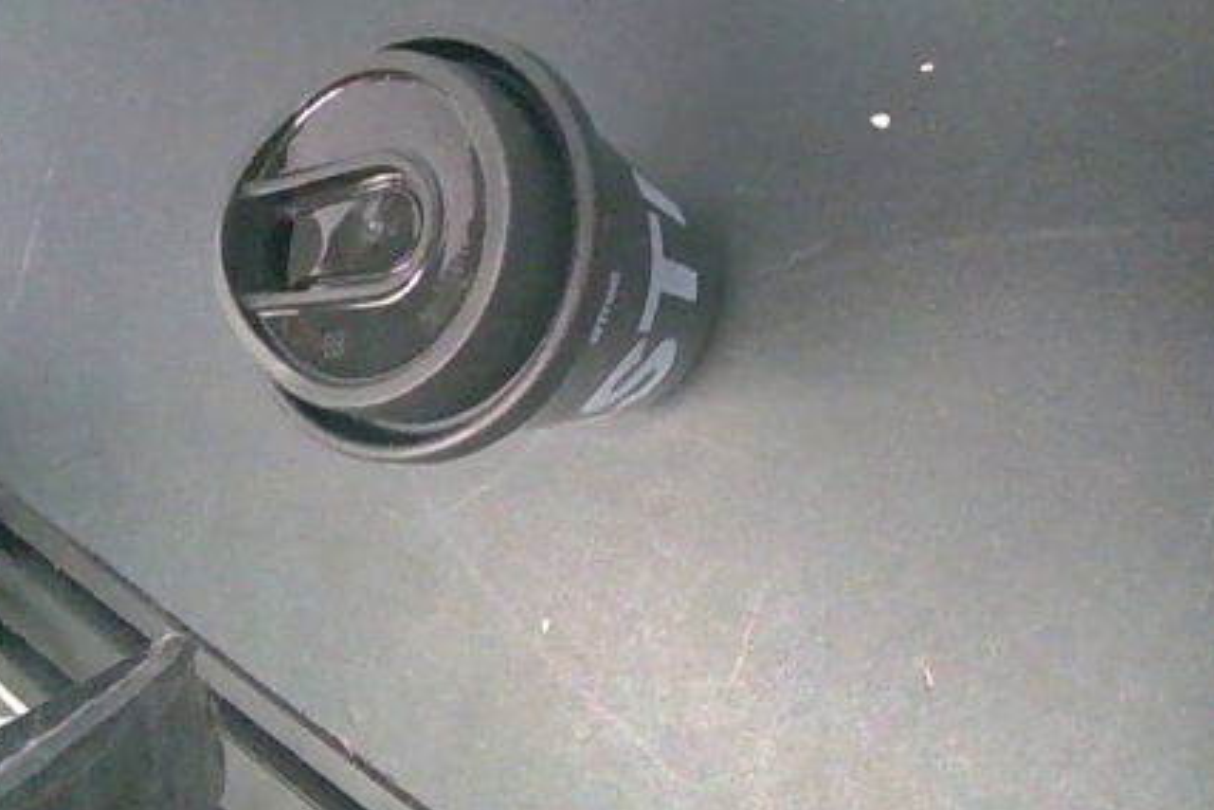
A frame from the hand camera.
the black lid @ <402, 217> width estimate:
3 inches.
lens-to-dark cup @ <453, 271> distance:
8 inches.
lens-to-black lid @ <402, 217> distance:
8 inches.
